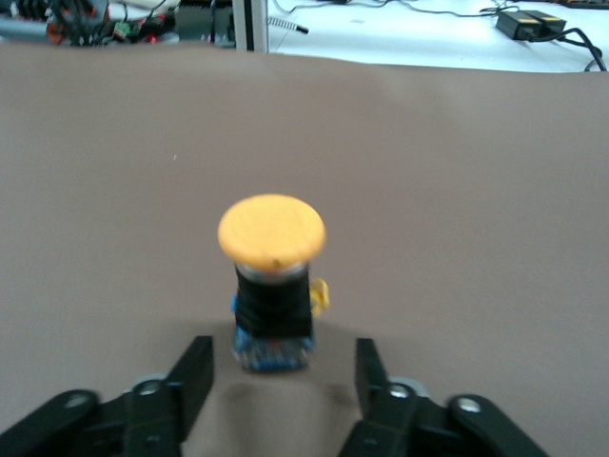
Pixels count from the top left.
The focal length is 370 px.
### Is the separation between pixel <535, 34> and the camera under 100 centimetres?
Yes.

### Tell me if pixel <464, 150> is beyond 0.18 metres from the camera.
Yes.

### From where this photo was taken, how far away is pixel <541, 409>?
15.9 centimetres.

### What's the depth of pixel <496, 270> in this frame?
22.2 centimetres.

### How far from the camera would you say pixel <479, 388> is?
16.5 centimetres.

